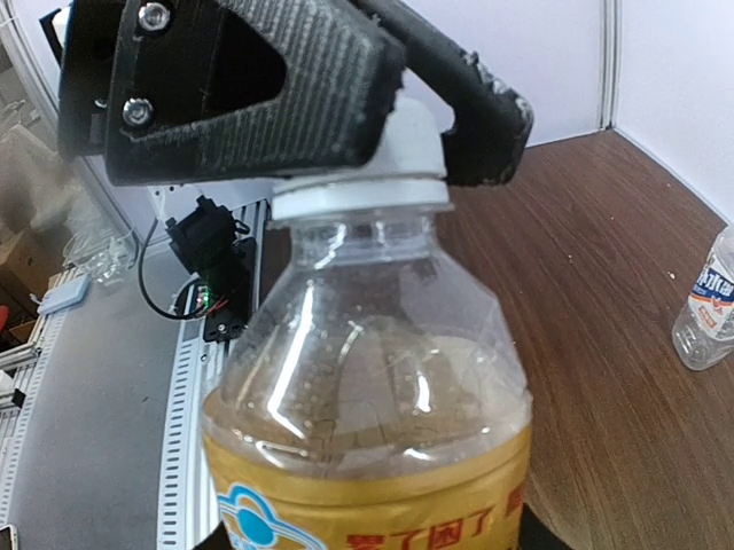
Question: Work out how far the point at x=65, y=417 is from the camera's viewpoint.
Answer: roughly 43.7 centimetres

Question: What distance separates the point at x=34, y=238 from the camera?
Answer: roughly 189.2 centimetres

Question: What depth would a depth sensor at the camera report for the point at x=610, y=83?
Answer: roughly 60.9 centimetres

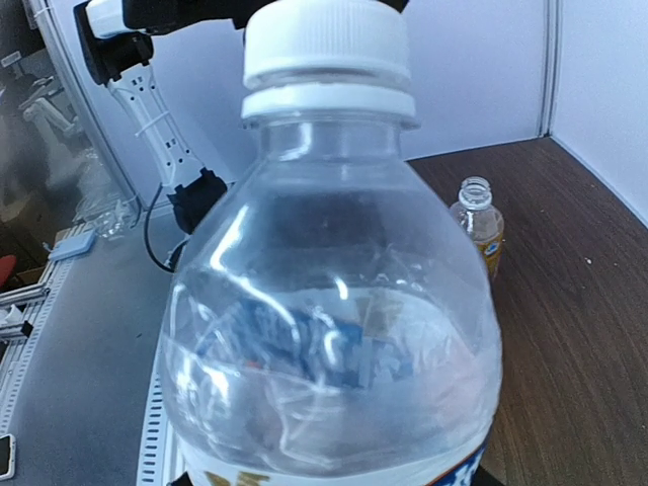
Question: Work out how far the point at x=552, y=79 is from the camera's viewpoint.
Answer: roughly 61.6 centimetres

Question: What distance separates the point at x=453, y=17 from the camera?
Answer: roughly 54.0 centimetres

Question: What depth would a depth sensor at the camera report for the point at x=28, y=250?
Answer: roughly 175.4 centimetres

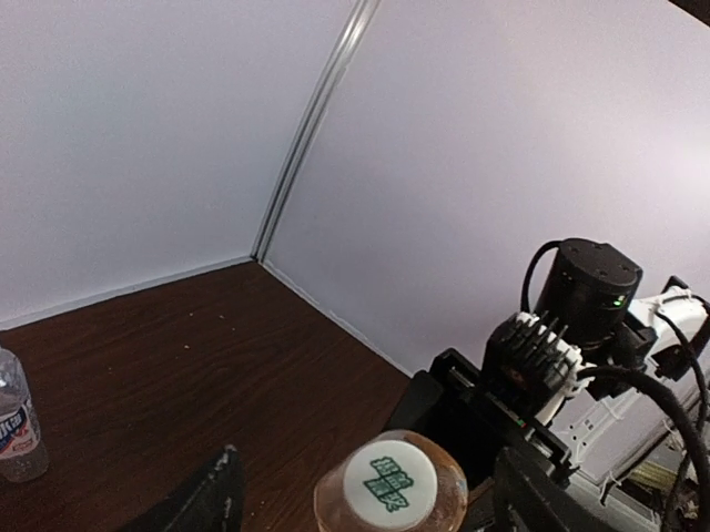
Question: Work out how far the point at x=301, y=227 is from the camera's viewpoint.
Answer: roughly 87.4 centimetres

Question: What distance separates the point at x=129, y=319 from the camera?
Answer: roughly 53.1 centimetres

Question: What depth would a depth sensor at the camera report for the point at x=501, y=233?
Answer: roughly 67.1 centimetres

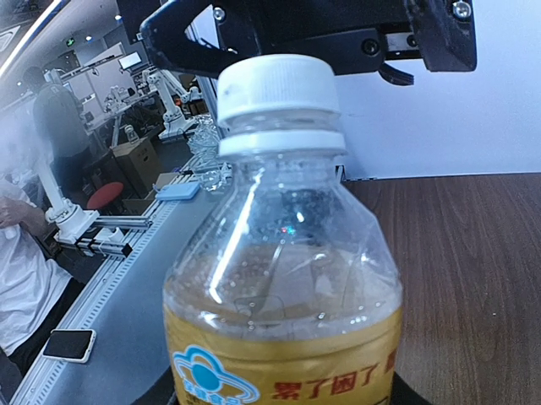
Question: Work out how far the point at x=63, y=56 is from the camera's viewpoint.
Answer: roughly 311.5 centimetres

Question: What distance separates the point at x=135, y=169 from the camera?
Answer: roughly 239.6 centimetres

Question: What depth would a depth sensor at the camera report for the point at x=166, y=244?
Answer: roughly 67.1 centimetres

